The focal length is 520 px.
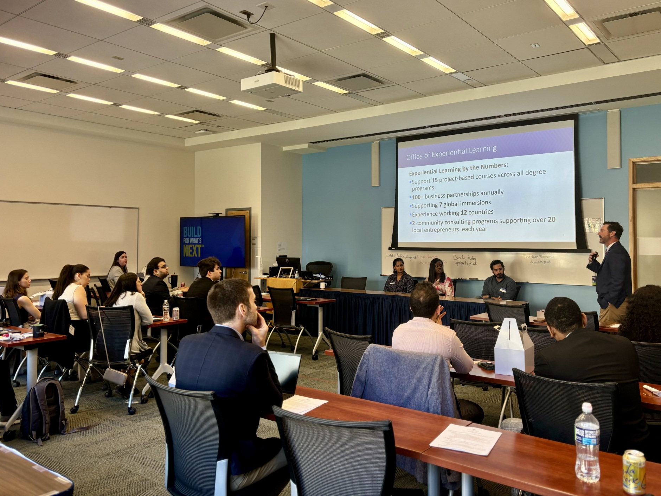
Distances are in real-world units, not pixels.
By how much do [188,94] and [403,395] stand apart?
573 cm

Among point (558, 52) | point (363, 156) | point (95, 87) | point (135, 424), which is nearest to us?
point (135, 424)

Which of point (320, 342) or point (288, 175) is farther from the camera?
point (288, 175)

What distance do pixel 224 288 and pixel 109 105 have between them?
6148 mm

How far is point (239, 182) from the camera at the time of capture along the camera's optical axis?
9.84 meters

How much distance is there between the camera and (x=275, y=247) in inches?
386

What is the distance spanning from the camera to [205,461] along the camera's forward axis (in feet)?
6.57

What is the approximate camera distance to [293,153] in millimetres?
10174

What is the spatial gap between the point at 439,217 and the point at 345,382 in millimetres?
5447

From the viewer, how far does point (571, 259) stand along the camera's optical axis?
7190 mm

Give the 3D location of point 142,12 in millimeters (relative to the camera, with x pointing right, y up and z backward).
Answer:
(-1657, 2072, -4575)

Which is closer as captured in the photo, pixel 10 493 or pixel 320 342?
pixel 10 493

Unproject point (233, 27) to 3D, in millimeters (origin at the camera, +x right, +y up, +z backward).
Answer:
(-905, 2058, -4846)

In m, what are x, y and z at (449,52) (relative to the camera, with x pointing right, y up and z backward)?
(1.26, 2.07, -5.49)

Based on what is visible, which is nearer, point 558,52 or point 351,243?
point 558,52

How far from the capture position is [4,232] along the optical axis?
7.88 meters

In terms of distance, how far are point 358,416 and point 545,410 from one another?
0.82m

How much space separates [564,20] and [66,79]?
18.5 ft

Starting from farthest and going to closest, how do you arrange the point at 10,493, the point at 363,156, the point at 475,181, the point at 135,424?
the point at 363,156
the point at 475,181
the point at 135,424
the point at 10,493

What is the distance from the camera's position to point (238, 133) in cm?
915

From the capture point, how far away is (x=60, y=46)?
5328 millimetres

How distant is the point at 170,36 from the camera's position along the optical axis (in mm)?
5067

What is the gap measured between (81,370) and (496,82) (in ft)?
19.2
